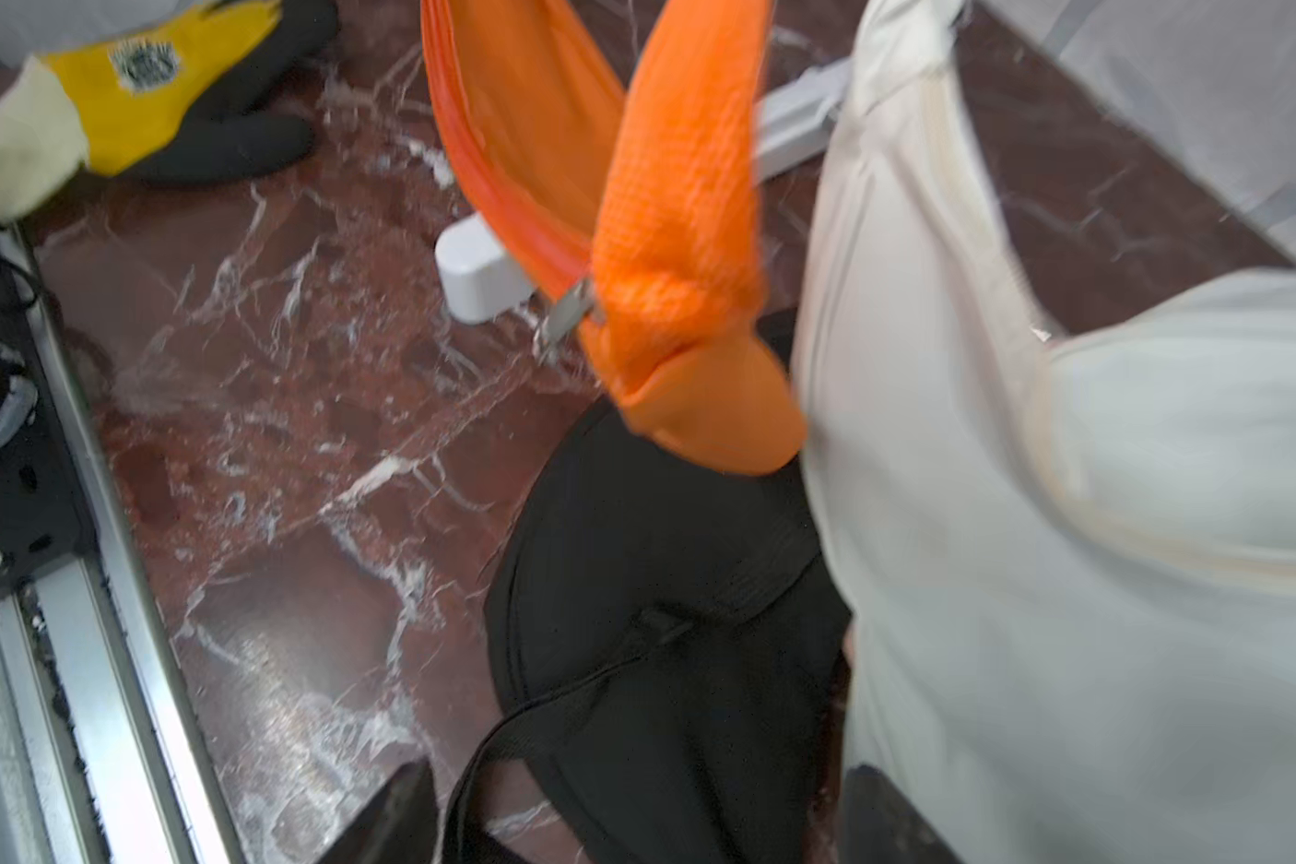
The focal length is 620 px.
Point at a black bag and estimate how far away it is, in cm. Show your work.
Pixel: (667, 619)
Edge pixels: (496, 688), (821, 729)
Apparent size = √((821 - 496)² + (729 - 688)²) = 328 px
Actual size ≈ 15.4 cm
Distance from the camera = focal length × actual size / apparent size = 620 × 15.4 / 328 = 29.1 cm
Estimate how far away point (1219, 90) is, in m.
0.456
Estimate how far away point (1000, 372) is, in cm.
17.6
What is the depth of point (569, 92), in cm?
29.9
